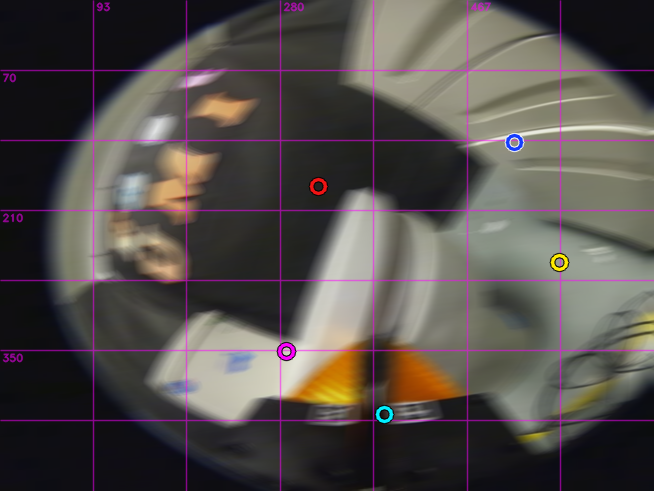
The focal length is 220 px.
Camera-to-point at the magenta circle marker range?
552 millimeters

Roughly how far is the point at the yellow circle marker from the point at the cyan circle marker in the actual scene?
564 millimeters

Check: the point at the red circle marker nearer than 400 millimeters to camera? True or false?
false

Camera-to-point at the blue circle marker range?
194 millimeters

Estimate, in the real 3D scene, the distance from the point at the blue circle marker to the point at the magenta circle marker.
721 millimeters

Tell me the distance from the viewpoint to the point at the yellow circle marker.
301 millimeters

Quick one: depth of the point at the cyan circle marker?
63 millimeters

